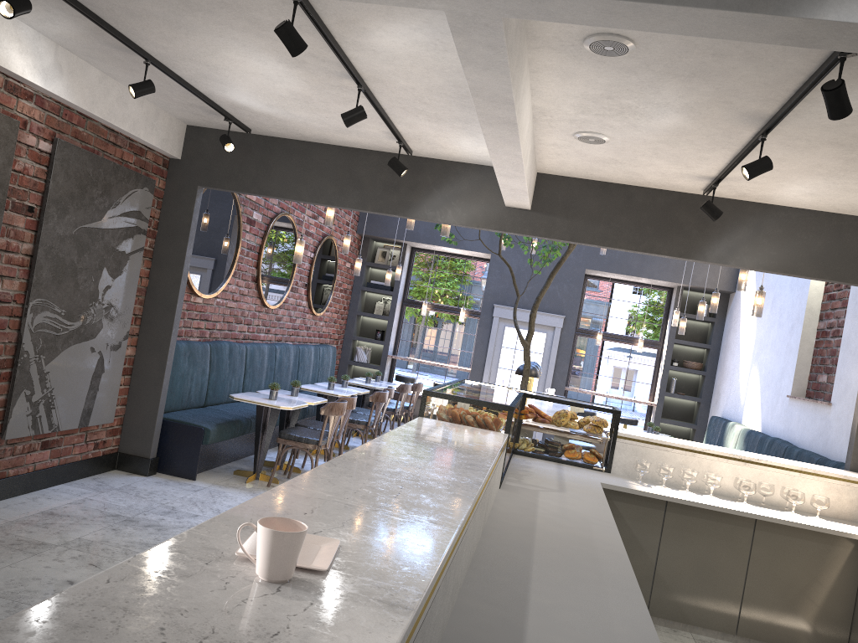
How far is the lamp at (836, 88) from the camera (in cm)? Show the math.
Edges: (839, 57), (846, 116)
Actual size ≈ 23.2 cm
Size in pixels = √((846 - 839)² + (116 - 57)²) = 59 px
Focal length ≈ 740 px
Distance from the camera = focal length · actual size / size in pixels = 740 · 23.2 / 59 = 291.0 cm
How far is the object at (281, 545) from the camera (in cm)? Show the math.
Edges: (236, 540), (339, 540)
Actual size ≈ 19.6 cm
Size in pixels = 339 - 236 = 103 px
Distance from the camera = focal length · actual size / size in pixels = 740 · 19.6 / 103 = 140.8 cm
